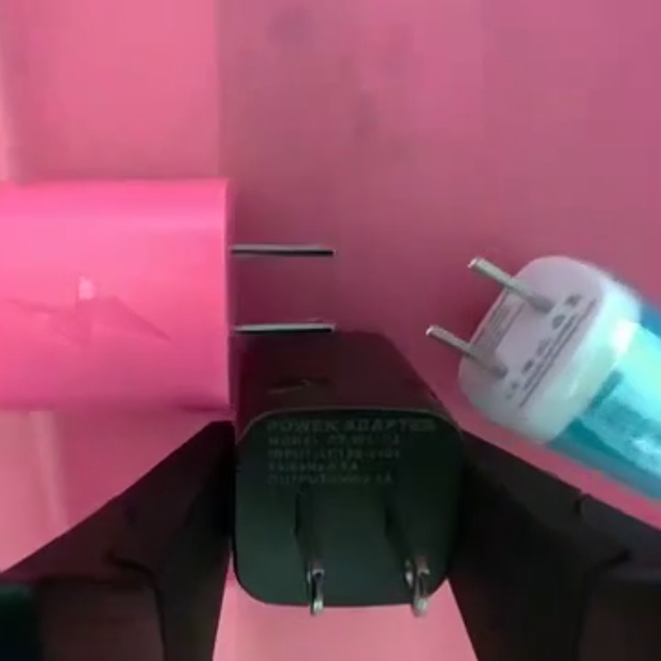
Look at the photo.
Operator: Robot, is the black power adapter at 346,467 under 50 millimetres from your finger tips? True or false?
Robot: True
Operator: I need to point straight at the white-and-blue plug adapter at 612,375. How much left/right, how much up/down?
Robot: Right by 41 millimetres and up by 20 millimetres
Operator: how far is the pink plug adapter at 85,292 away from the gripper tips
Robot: 52 millimetres
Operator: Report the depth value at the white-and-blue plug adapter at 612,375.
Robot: 88 millimetres
